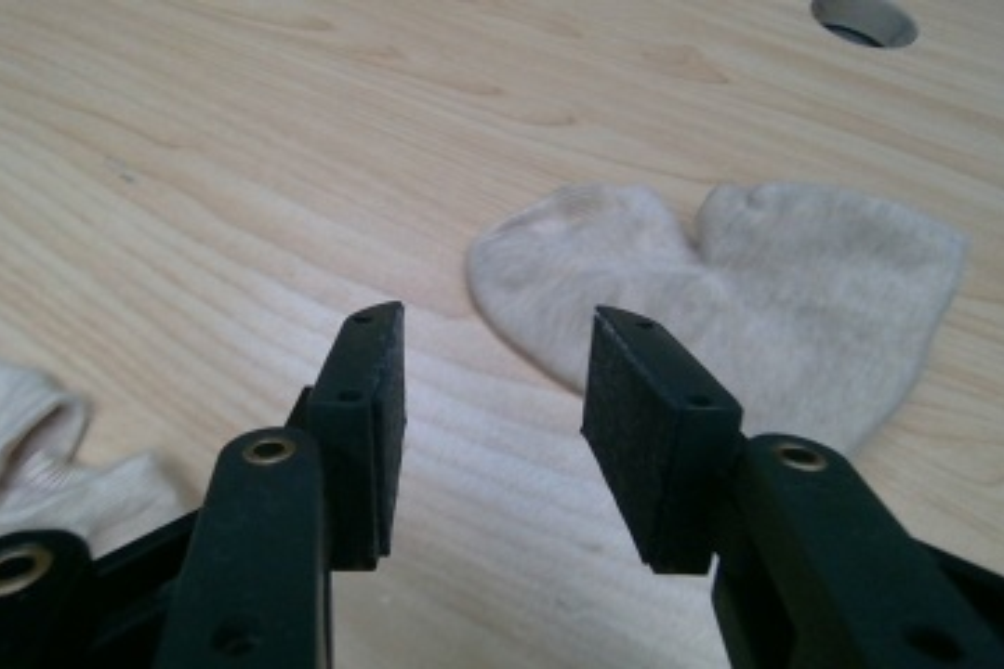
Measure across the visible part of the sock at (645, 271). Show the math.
Real size ≈ 12.4 cm
Opposite edges: (492, 231), (926, 346)
Size in the image = √((926 − 492)² + (346 − 231)²) = 449 px
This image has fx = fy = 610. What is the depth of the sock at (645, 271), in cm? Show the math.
Depth = focal length × real size / size in the image = 610 × 12.4 / 449 = 16.8 cm
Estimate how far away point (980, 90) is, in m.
0.27
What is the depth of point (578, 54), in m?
0.27
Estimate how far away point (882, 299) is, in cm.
16.2
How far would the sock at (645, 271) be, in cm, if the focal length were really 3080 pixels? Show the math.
Depth = focal length × real size / size in the image = 3080 × 12.4 / 449 = 85.1 cm
